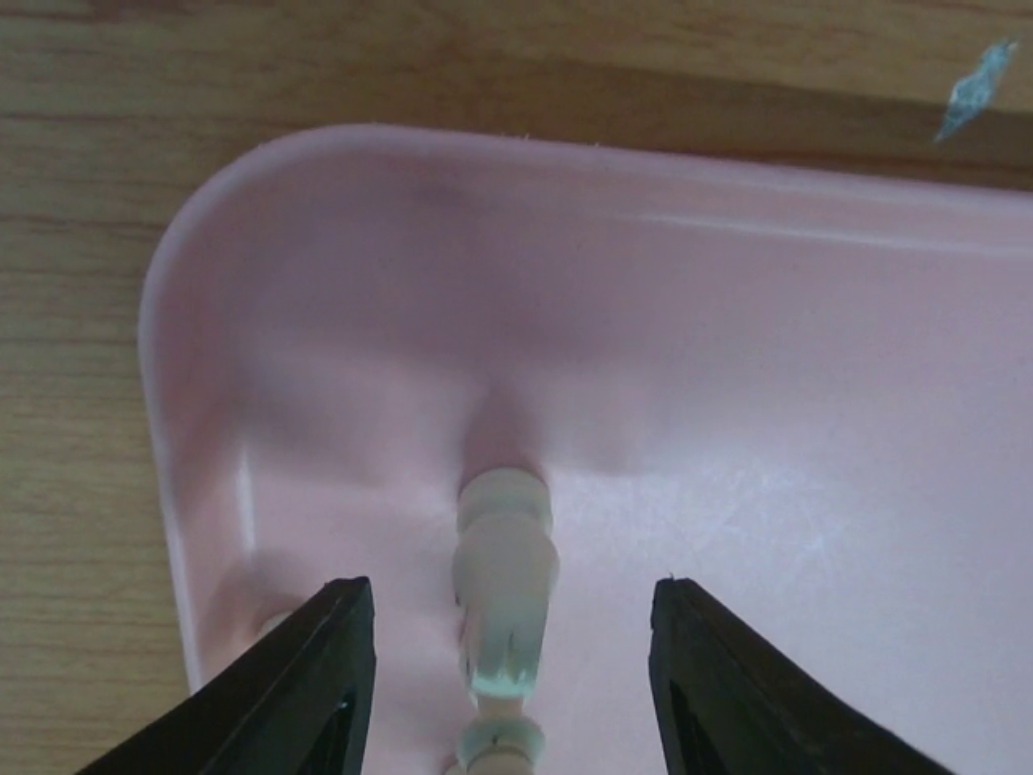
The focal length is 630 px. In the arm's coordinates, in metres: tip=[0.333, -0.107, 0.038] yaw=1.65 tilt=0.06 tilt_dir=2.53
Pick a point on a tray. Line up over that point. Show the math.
Tray: pixel (759, 372)
Going straight down, the gripper lands at: (515, 618)
Offset right in the picture ≈ 0.042 m
Offset up in the picture ≈ 0.031 m
Picture right, in the arm's axes = (cos(yaw), sin(yaw)) = (cos(1.65), sin(1.65)) = (-0.079, 0.997)
Picture up, in the arm's axes = (-sin(yaw), cos(yaw)) = (-0.997, -0.079)
Move = offset right · picture right + offset up · picture up = 0.042 · (-0.079, 0.997) + 0.031 · (-0.997, -0.079) = (-0.034, 0.039) m
New position = tip + move = (0.333, -0.107) + (-0.034, 0.039) = (0.299, -0.068) m
Length of the move = √((-0.034)² + 0.039²) = 0.052 m
Lined up before the move (within 0.02 m)? 0.052 ≥ 0.02, so no
